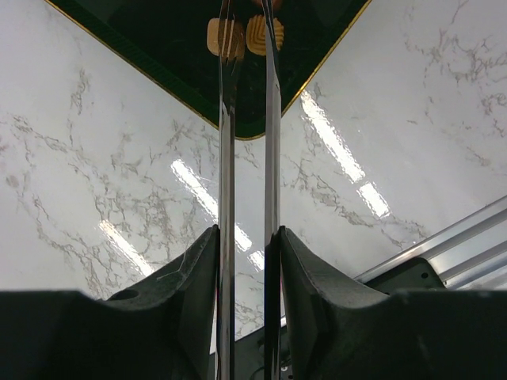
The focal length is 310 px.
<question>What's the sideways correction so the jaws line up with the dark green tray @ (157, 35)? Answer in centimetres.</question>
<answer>left 7.4 centimeters</answer>
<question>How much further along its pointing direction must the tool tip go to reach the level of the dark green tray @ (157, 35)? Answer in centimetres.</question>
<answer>17.7 centimeters</answer>
